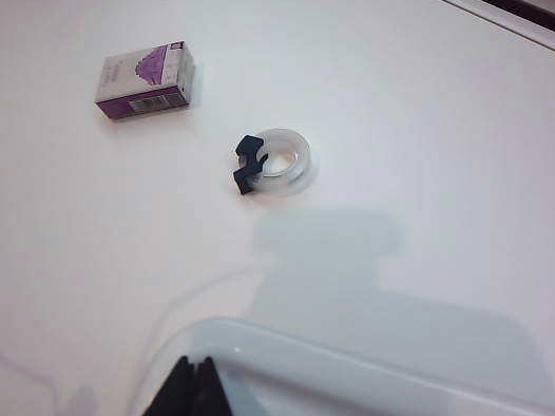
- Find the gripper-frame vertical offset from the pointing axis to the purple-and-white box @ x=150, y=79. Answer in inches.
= 1.8 down
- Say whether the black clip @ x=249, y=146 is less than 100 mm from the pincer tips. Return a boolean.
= False
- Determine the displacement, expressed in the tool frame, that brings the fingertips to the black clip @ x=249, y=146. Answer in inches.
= 0.3 right / 2.5 down / 9.3 forward
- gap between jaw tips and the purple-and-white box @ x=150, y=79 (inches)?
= 12.9
